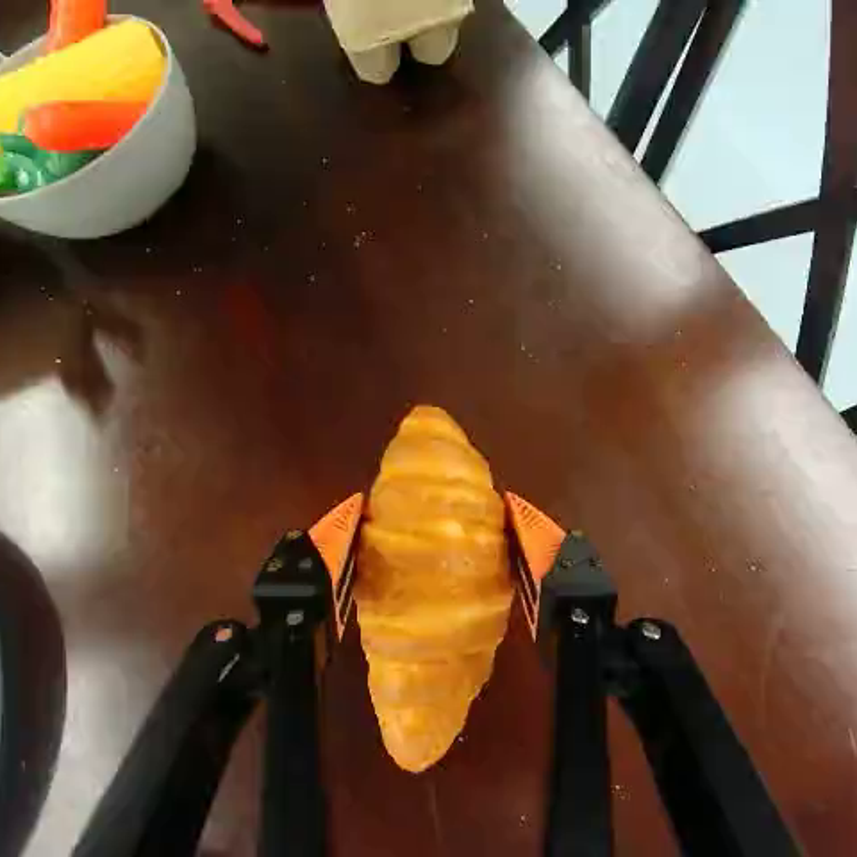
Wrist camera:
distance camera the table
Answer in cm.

19.8 centimeters.

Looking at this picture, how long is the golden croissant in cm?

around 13.2 centimeters

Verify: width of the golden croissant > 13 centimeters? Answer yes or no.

No

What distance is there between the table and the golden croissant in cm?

Around 13.5 centimeters.

